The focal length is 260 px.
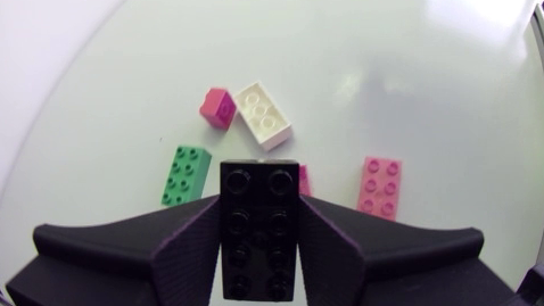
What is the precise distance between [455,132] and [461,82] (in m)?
0.063

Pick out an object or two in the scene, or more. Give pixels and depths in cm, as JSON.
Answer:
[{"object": "long black brick", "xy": [260, 232], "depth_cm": 9.8}, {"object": "green brick", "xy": [186, 175], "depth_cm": 23.1}, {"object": "white brick", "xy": [263, 116], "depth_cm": 23.2}, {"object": "long red brick", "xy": [381, 187], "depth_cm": 18.3}, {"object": "small red brick", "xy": [217, 107], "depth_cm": 23.7}]

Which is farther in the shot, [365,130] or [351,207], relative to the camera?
[365,130]

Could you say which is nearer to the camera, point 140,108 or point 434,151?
point 434,151

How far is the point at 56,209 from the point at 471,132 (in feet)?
1.787

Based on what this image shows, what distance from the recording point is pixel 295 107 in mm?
252

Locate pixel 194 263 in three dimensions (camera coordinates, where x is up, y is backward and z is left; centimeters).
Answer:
(-3.2, -6.7, 2.2)

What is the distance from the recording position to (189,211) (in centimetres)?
7.6

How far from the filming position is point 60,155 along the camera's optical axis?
33.5cm

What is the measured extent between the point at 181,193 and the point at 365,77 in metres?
0.212

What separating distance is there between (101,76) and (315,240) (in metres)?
0.473

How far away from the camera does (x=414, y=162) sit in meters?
0.200

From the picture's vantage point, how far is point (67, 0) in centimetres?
38.1

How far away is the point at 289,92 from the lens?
0.260m

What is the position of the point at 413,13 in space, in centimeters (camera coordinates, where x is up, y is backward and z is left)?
(17.3, -26.0, -18.6)

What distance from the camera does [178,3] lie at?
405 mm

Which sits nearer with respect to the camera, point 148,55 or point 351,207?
point 351,207

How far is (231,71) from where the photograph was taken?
0.293 m
